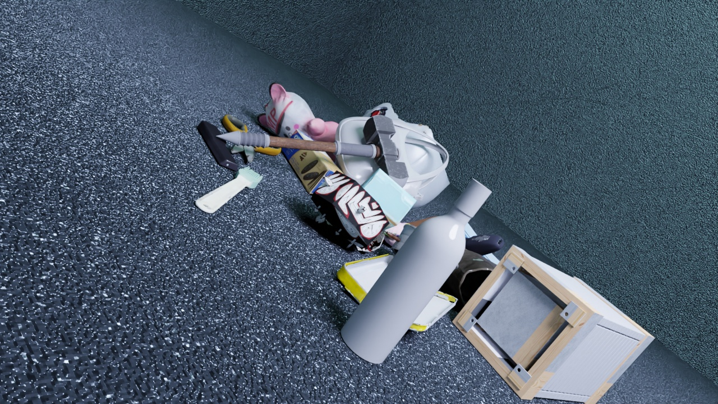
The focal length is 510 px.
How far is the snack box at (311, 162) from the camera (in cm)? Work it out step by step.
Opposite edges: (291, 137), (326, 182)
True size across the view ≈ 10.6 cm
Size in the image = sqrt((326 - 291)^2 + (182 - 137)^2) = 57 px
Distance = focal length * true size / size in the image = 510 * 10.6 / 57 = 94.8 cm
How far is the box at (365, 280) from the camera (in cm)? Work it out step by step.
Opposite edges: (348, 261), (437, 321)
True size across the view ≈ 14.1 cm
Size in the image = sqrt((437 - 348)^2 + (321 - 261)^2) = 107 px
Distance = focal length * true size / size in the image = 510 * 14.1 / 107 = 67.2 cm
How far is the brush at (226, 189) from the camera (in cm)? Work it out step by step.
Opposite edges: (202, 211), (256, 172)
True size across the view ≈ 8.6 cm
Size in the image = sqrt((256 - 202)^2 + (211 - 172)^2) = 67 px
Distance = focal length * true size / size in the image = 510 * 8.6 / 67 = 65.5 cm
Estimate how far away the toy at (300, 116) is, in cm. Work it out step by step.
Opposite edges: (267, 103), (334, 141)
True size across the view ≈ 16.6 cm
Size in the image = sqrt((334 - 267)^2 + (141 - 103)^2) = 77 px
Distance = focal length * true size / size in the image = 510 * 16.6 / 77 = 109.9 cm
